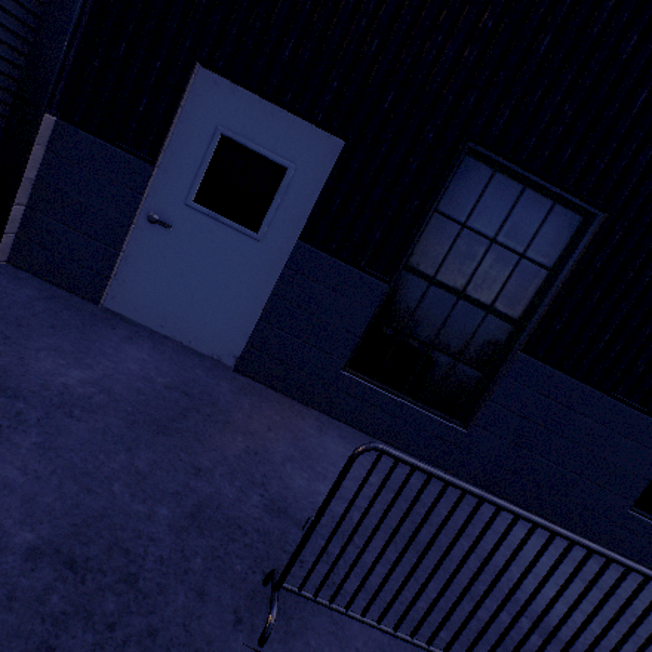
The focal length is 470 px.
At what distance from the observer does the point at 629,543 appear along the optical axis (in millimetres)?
5524

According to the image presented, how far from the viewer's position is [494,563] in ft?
12.7

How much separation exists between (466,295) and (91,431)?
146 inches

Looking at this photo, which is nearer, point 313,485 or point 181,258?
point 313,485

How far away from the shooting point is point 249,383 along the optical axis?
4781 mm

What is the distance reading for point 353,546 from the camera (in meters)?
3.09

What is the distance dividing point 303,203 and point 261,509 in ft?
9.41

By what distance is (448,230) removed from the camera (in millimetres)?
4800

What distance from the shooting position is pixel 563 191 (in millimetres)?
4681

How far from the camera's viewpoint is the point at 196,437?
130 inches

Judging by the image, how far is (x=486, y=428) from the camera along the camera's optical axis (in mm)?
5136

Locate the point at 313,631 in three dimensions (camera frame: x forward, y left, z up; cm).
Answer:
(227, 7, -147)

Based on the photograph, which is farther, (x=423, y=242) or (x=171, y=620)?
(x=423, y=242)

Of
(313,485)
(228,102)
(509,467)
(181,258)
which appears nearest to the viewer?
(313,485)

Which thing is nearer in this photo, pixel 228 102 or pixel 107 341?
pixel 107 341

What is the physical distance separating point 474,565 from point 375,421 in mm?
1702

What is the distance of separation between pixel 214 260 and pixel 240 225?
0.43 metres

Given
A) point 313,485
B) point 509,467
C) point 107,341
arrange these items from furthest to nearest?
point 509,467, point 107,341, point 313,485

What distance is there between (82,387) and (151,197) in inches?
84.8

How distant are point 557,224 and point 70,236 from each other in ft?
15.6

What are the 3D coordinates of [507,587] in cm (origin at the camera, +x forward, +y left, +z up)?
(362, -132, -193)

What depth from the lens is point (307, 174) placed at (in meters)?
4.54

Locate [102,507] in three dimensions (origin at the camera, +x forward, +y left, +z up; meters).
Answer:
(2.28, 1.12, -0.91)
